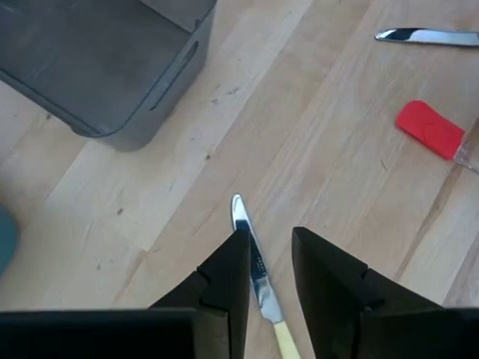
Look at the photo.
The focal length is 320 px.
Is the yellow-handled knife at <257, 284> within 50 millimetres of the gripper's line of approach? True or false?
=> False
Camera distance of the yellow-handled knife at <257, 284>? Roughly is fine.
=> 262 millimetres
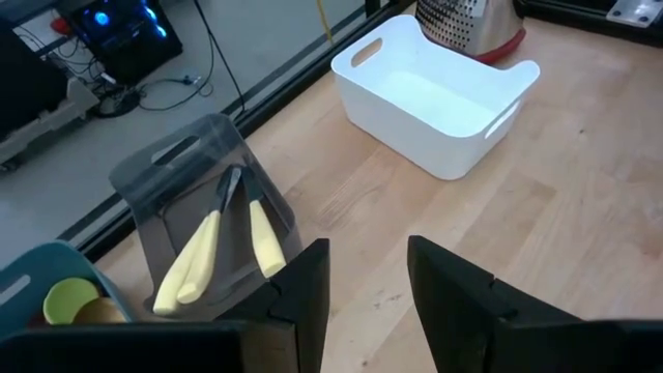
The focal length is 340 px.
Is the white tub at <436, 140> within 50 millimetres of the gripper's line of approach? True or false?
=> False
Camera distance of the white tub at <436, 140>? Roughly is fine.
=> 324 millimetres
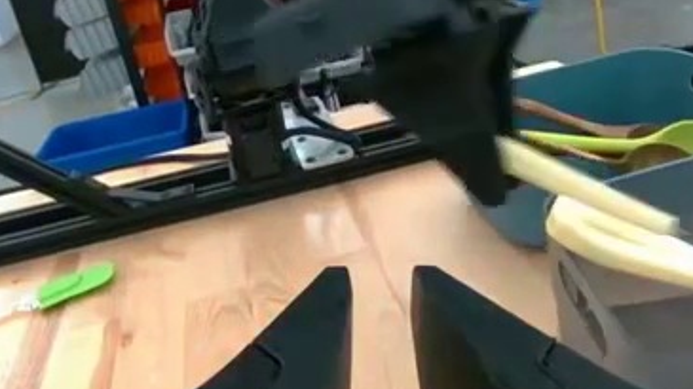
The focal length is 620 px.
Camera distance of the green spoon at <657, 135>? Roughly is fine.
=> 433 millimetres
